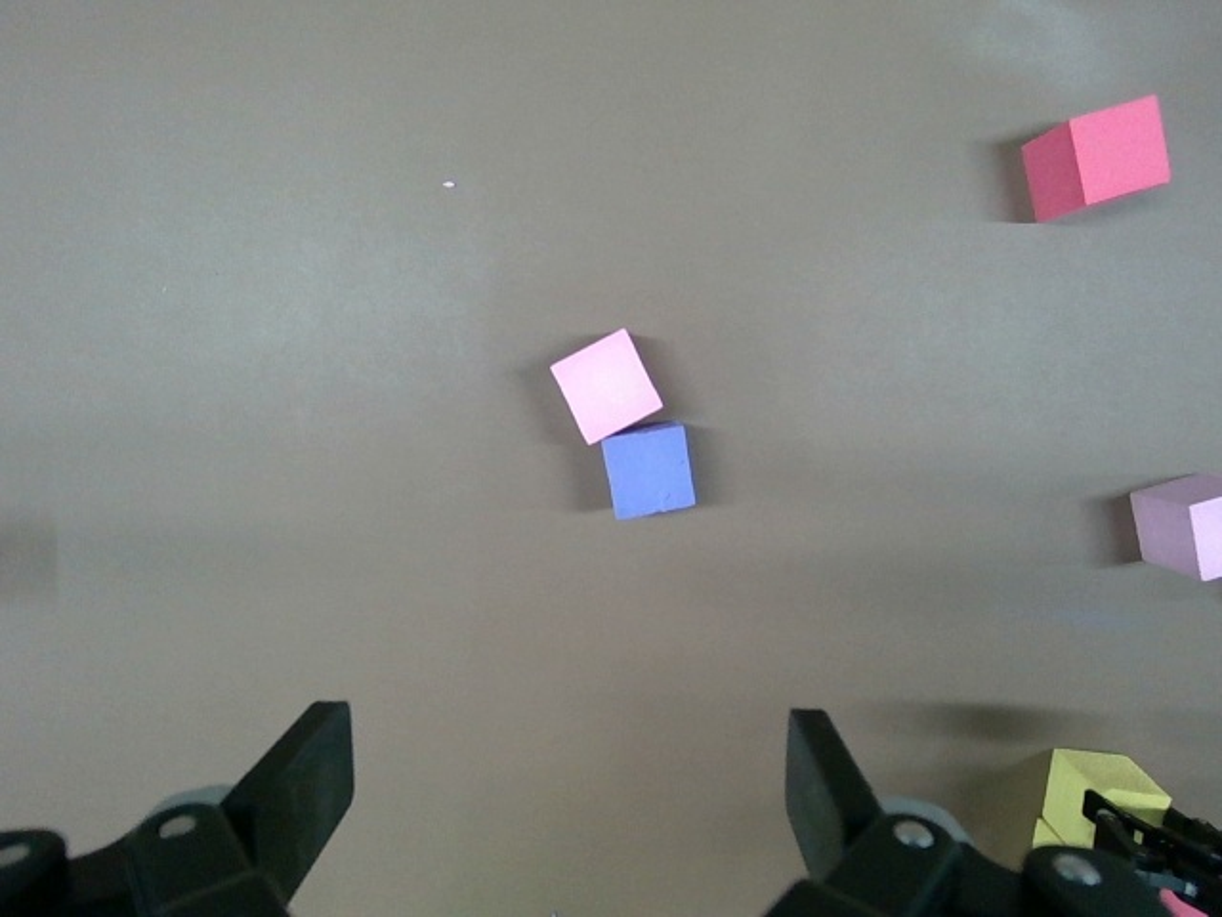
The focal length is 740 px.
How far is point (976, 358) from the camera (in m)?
0.581
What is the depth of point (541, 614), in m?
0.603
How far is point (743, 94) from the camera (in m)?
0.554
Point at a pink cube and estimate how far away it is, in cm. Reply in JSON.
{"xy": [1104, 153], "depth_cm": 50.4}
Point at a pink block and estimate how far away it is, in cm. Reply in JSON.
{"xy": [608, 390], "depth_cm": 52.0}
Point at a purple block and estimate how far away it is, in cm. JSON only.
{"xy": [646, 463], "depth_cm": 52.9}
